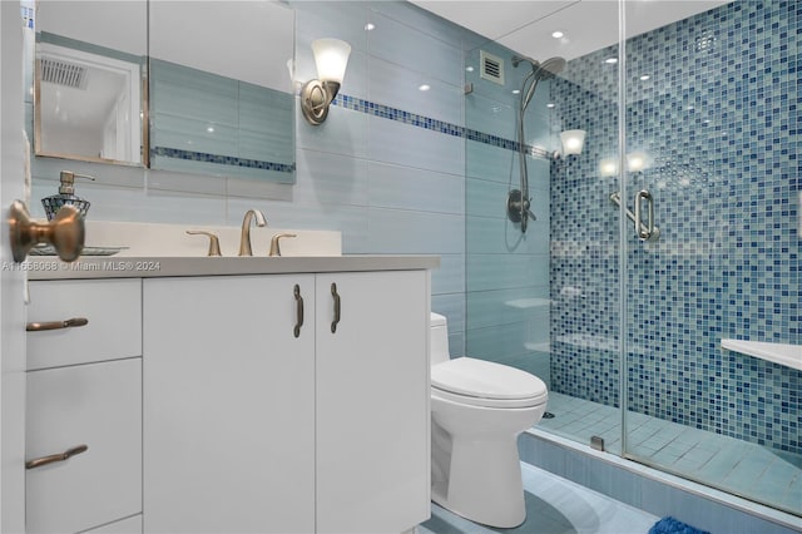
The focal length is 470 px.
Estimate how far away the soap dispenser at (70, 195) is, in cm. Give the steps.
Edge pixels: (41, 202), (90, 202)
Real size ≈ 13.1 cm
Apparent size = 90 − 41 = 49 px
Distance = focal length × real size / apparent size = 470 × 13.1 / 49 = 125.7 cm
